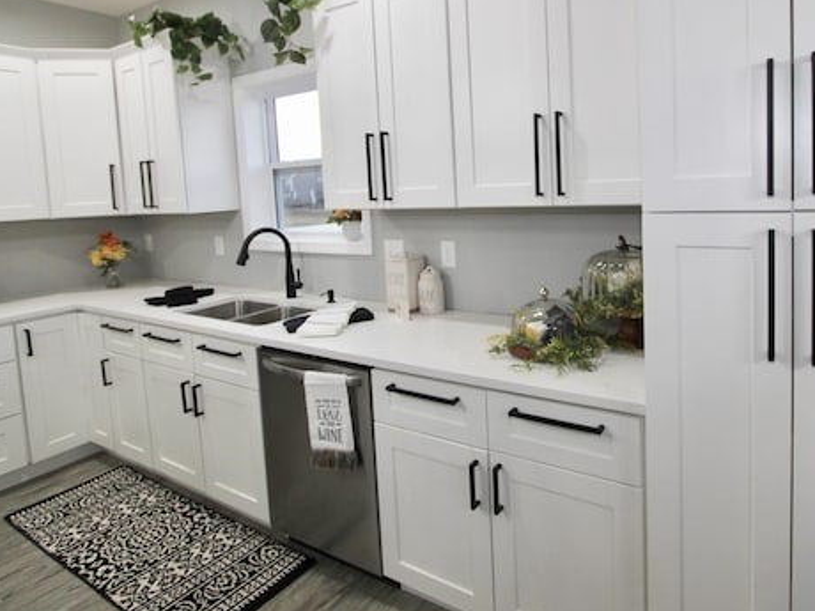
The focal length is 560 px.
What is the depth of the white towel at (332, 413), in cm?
204.7
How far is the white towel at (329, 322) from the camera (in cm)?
231.8
